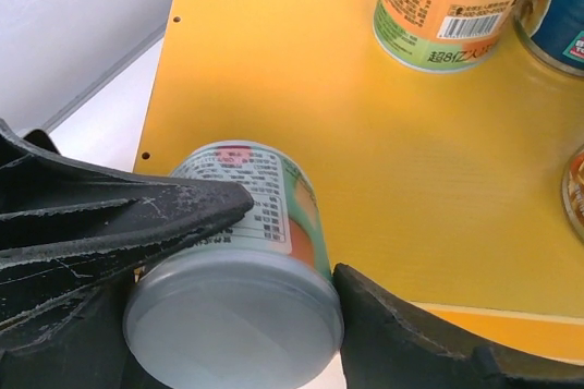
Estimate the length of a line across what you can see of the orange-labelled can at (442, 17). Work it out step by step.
Physical span ≈ 7.2 cm
Edge pixels: (374, 17), (509, 17)
Span in pixels = 509 - 374 = 135 px
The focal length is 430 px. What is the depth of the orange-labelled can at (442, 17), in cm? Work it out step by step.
Distance from the camera = focal length × physical span / span in pixels = 430 × 7.2 / 135 = 22.9 cm
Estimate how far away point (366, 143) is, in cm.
23.7
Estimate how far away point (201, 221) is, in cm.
12.0
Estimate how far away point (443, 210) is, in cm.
21.9
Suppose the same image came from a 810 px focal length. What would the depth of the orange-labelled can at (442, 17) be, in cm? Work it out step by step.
Distance from the camera = focal length × physical span / span in pixels = 810 × 7.2 / 135 = 43.2 cm
